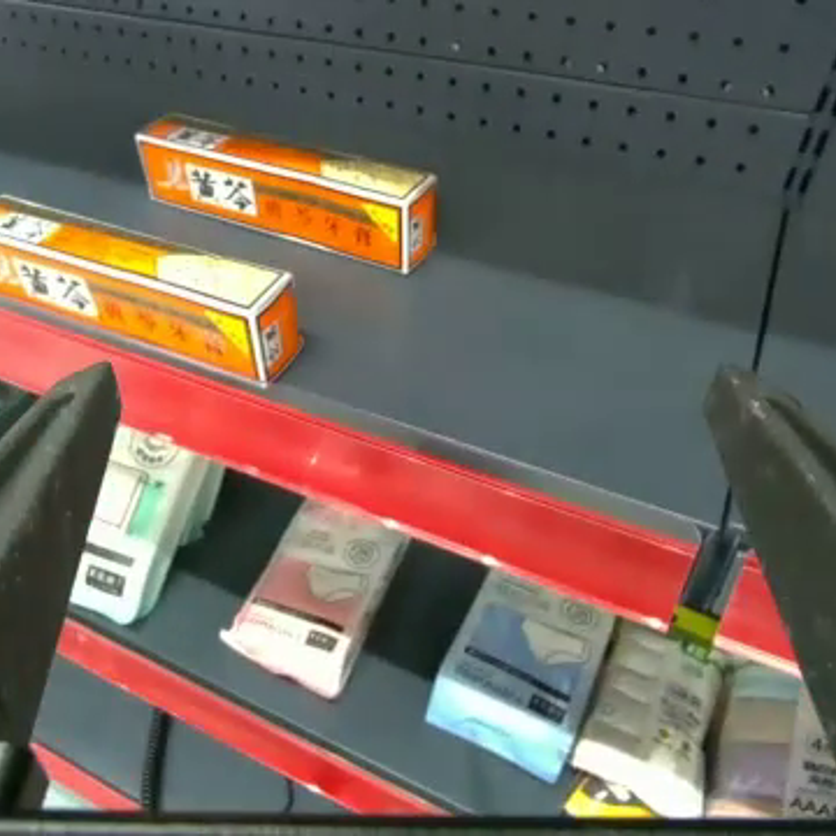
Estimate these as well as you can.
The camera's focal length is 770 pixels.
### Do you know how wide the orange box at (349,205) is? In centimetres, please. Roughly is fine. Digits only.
5

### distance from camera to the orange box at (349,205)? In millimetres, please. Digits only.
417

